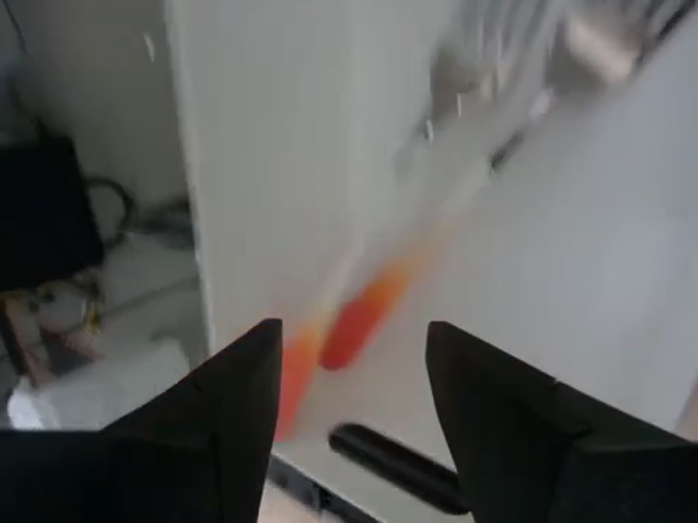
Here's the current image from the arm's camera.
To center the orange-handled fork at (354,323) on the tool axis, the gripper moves 0.4 cm to the right and 3.5 cm down.
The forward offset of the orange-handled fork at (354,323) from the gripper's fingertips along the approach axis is 8.2 cm.
